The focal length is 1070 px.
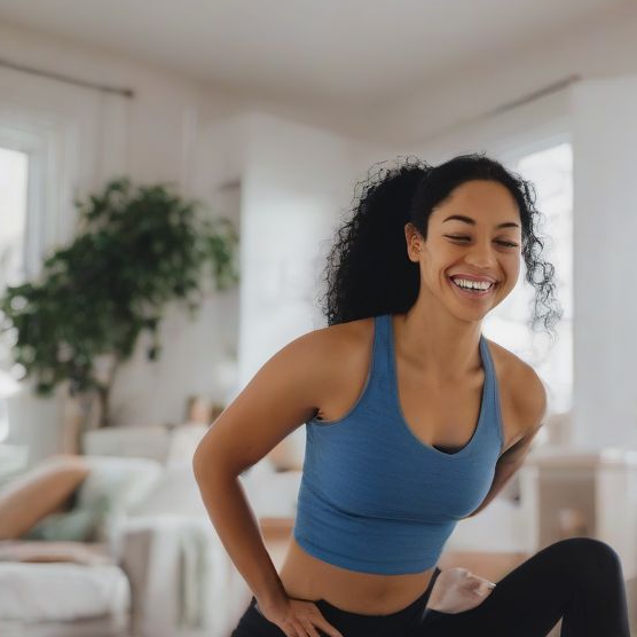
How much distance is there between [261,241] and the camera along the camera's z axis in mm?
5517

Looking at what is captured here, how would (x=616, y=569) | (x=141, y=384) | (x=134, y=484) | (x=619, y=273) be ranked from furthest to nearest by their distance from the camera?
1. (x=141, y=384)
2. (x=619, y=273)
3. (x=134, y=484)
4. (x=616, y=569)

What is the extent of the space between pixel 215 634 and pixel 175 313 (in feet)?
7.58

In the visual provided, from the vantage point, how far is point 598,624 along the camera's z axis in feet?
4.37

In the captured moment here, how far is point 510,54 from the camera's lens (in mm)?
5469

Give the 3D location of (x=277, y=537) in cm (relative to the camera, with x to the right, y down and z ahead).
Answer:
(-16, 85, 413)

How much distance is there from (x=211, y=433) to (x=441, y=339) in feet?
1.09

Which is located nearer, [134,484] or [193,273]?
[134,484]

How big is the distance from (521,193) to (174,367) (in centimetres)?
411

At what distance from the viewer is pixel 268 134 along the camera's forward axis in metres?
5.63

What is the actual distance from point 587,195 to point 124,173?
2.35 m

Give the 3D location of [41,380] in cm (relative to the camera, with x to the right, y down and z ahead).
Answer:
(-124, 29, 495)

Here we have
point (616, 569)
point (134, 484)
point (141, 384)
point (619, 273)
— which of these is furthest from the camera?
point (141, 384)

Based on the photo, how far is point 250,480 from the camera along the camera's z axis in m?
4.54

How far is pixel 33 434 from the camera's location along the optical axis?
17.1ft

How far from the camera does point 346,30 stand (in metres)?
5.33

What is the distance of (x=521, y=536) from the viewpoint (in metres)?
4.16

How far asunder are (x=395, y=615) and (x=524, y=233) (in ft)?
1.88

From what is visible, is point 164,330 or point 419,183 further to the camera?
point 164,330

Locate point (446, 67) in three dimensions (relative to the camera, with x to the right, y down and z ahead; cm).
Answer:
(68, -132, 570)

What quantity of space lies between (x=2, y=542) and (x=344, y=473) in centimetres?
244

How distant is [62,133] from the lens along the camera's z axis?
5469 millimetres
